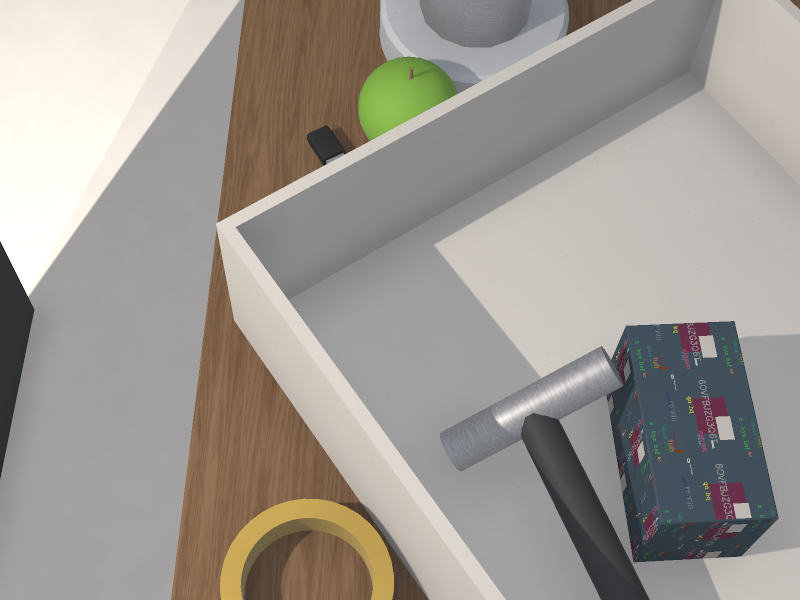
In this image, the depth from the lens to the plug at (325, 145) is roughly 84.8 cm.
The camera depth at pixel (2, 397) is 147.5 cm.
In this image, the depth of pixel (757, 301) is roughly 80.7 cm.
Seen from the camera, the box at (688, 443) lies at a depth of 67.6 cm.
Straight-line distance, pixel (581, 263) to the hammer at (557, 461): 17.8 cm.
